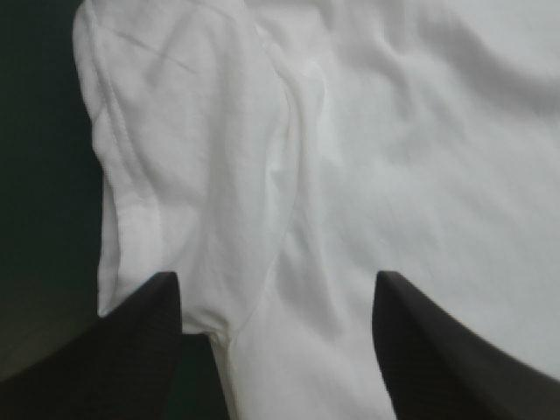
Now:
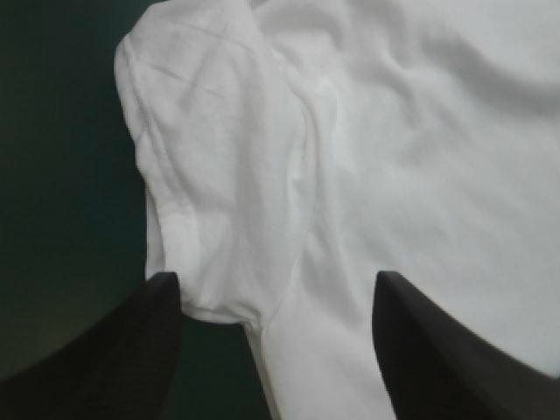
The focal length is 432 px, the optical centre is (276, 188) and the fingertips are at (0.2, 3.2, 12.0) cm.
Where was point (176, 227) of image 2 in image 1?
[136, 221]
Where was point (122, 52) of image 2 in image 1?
[83, 16]
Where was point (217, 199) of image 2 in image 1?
[185, 190]
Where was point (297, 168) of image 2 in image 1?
[278, 158]
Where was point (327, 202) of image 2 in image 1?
[309, 198]
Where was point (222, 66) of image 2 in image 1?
[197, 35]
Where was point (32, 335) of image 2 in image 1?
out of view
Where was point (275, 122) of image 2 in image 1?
[254, 104]
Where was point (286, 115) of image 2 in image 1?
[268, 97]
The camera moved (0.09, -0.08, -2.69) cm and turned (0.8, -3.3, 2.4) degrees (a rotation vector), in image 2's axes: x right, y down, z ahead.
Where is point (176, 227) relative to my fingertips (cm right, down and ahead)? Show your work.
Same point in image 1: (136, 221)
Lens distortion: small, but the parallax is too slight for a reliable depth
Depth by eye: about 22.6 cm
Right of the camera = (x - centre x) * depth / focal length = (176 - 276) * 22.6 / 432 = -5.2 cm
Down from the camera = (y - centre y) * depth / focal length = (227 - 188) * 22.6 / 432 = 2.0 cm
From the fingertips = (right, down, depth) - fingertips = (-5.2, 2.0, 22.6) - (0.2, 3.2, 12.0) = (-5.4, -1.2, 10.6) cm
Between the fingers? no
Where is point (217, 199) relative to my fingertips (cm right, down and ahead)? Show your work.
Same point in image 1: (185, 190)
Lens distortion: small
Without the rotation = (185, 190) rotated by (-0.8, 3.3, -2.4) degrees = (211, 199)
Disparity in x = 211 - 217 = -6 px, too small to triangulate
Depth by eye: about 22.5 cm
Right of the camera = (x - centre x) * depth / focal length = (217 - 276) * 22.5 / 432 = -3.1 cm
Down from the camera = (y - centre y) * depth / focal length = (199 - 188) * 22.5 / 432 = 0.6 cm
From the fingertips = (right, down, depth) - fingertips = (-3.1, 0.6, 22.5) - (0.2, 3.2, 12.0) = (-3.3, -2.6, 10.5) cm
Between the fingers? no
